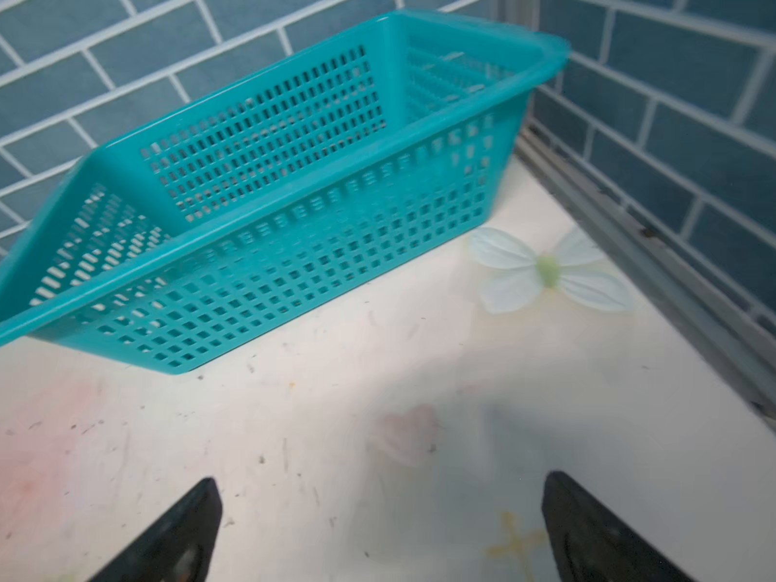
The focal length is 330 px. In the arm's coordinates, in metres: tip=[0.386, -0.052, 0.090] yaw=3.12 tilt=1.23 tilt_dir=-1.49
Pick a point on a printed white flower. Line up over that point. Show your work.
Printed white flower: pixel (547, 269)
Where the gripper would land: (419, 538)
Gap right in the picture ≈ 0.101 m
Gap up in the picture ≈ 0.140 m
Picture right, in the arm's axes = (cos(yaw), sin(yaw)) = (cos(3.12), sin(3.12)) = (-1.000, 0.022)
Picture up, in the arm's axes = (-sin(yaw), cos(yaw)) = (-0.022, -1.000)
Move = gap right × picture right + gap up × picture up = 0.101 × (-1.000, 0.022) + 0.140 × (-0.022, -1.000) = (-0.104, -0.138) m
Goal = tip + move = (0.386, -0.052) + (-0.104, -0.138) = (0.282, -0.190) m
Length of the move = √((-0.104)² + (-0.138)²) = 0.173 m
Already lined up (within 0.02 m)? 0.173 ≥ 0.02, so no
